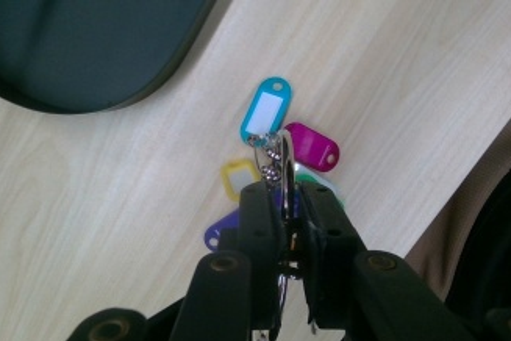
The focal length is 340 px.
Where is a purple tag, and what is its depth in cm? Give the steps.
Pixel: (314, 147)
Opposite edges: (302, 163), (317, 134)
Size in pixels = sqrt((317 - 302)**2 + (163 - 134)**2) = 33 px
Real size ~ 2.1 cm
Depth = focal length * real size / size in pixels = 340 * 2.1 / 33 = 21.6 cm
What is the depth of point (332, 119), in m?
0.224
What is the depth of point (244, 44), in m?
0.212
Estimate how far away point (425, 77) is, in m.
0.219
